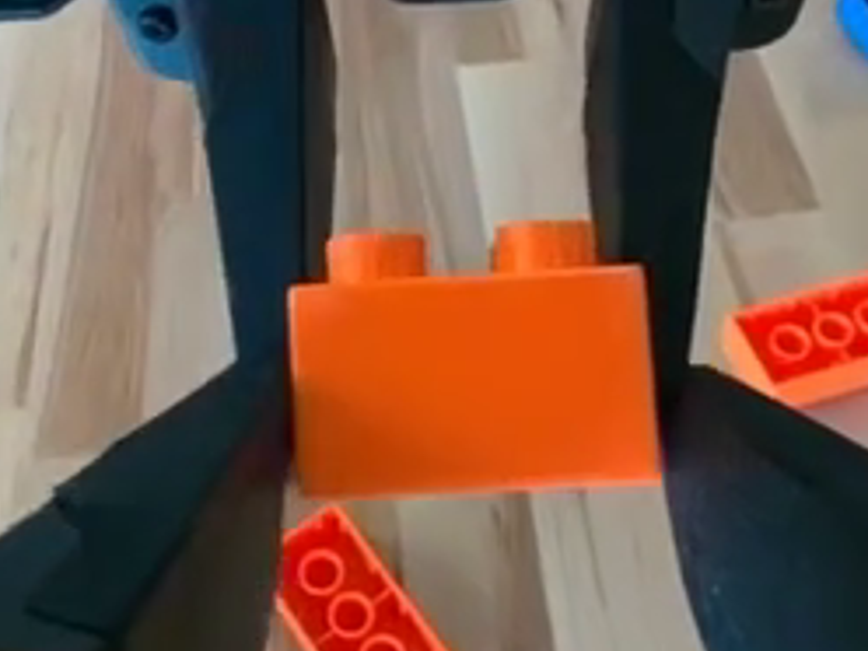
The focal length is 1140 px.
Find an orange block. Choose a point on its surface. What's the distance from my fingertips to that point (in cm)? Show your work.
Where the fingertips would meet: at (494, 415), depth ≈ 11.0 cm
Orange block: at (470, 372), depth ≈ 10.6 cm
Forward = object depth − fingertip depth = 10.6 − 11.0 = -0.4 cm
Right of the fingertips ≈ -0.3 cm
Down from the fingertips ≈ -0.5 cm
Straight-line distance = √(forward² + right² + down²) = √((-0.4)² + (-0.3)² + (-0.5)²) = 0.7 cm
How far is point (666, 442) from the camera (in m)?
0.10
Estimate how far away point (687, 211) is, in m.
0.13
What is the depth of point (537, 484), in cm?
10.5
